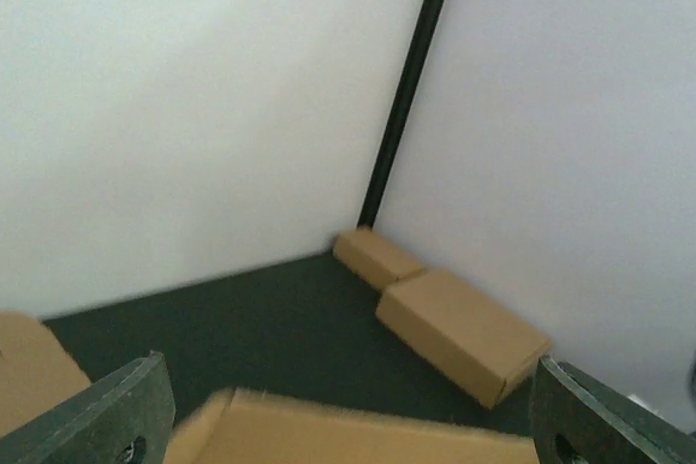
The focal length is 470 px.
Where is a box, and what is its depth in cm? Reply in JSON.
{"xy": [487, 350], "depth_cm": 77.3}
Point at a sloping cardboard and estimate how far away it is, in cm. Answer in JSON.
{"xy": [19, 373], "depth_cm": 57.4}
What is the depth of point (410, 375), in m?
0.765
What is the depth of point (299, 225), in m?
0.984
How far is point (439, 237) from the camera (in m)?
1.002
